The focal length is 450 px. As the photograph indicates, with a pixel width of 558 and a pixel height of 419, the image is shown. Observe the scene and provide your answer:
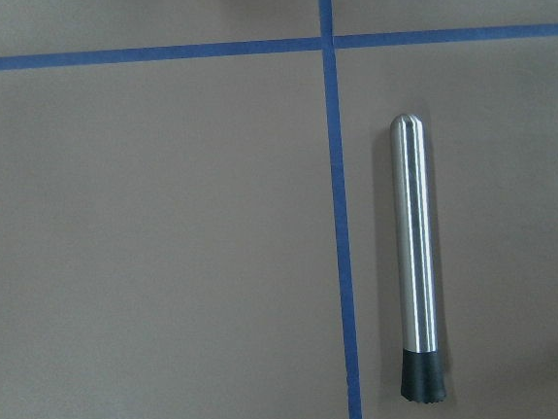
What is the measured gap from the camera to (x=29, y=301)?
34.1 centimetres

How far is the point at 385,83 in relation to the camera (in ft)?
1.137

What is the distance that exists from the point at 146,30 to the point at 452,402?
370 millimetres

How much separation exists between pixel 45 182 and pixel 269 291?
0.188 meters

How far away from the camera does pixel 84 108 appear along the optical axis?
340 millimetres

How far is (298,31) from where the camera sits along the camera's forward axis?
1.129ft

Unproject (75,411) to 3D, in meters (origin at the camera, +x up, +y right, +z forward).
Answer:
(-0.152, -0.154, 0.343)

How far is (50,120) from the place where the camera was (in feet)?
1.115

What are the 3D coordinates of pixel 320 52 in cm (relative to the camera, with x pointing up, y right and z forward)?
(12.0, 3.2, 34.5)

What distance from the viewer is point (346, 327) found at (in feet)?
1.142

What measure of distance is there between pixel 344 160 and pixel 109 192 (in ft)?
0.590

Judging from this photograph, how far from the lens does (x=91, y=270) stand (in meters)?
0.342

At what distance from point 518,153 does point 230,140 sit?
225 millimetres

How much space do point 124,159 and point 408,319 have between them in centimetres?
24.3

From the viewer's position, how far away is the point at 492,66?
1.144 feet

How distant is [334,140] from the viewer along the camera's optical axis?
34.6 cm

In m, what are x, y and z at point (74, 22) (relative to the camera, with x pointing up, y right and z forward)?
(0.141, -0.154, 0.339)

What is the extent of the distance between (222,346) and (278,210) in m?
0.112
